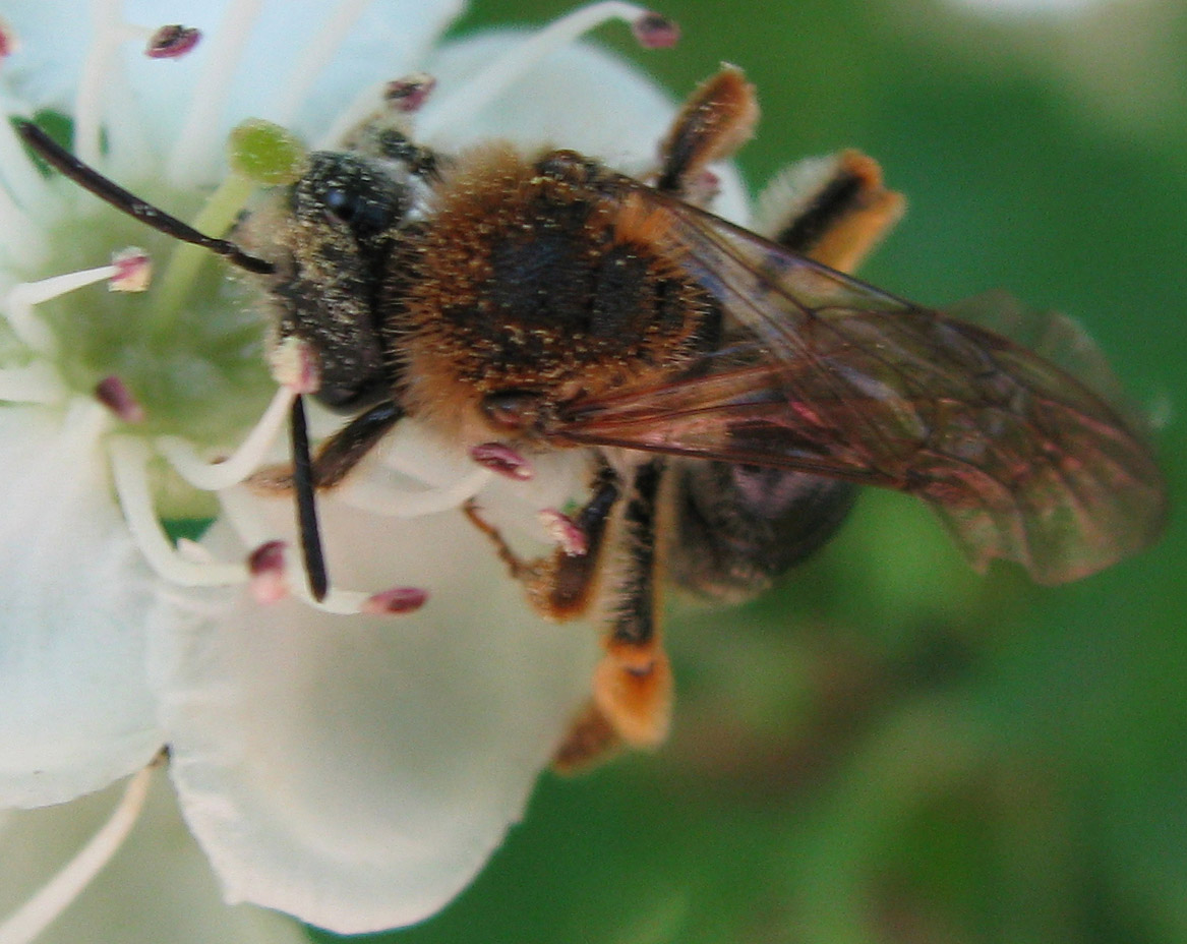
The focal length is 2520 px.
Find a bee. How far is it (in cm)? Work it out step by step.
Location: (668, 374)
Edge pixels: (28, 141), (1159, 516)
Apparent size = √((1159 − 28)² + (516 − 141)²) = 1192 px
Physical size ≈ 1.1 cm
Distance from the camera = focal length × physical size ÷ apparent size = 2520 × 1.1 ÷ 1192 = 2.3 cm
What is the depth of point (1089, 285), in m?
0.034
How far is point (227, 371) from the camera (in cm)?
2.8
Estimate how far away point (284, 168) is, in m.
0.025
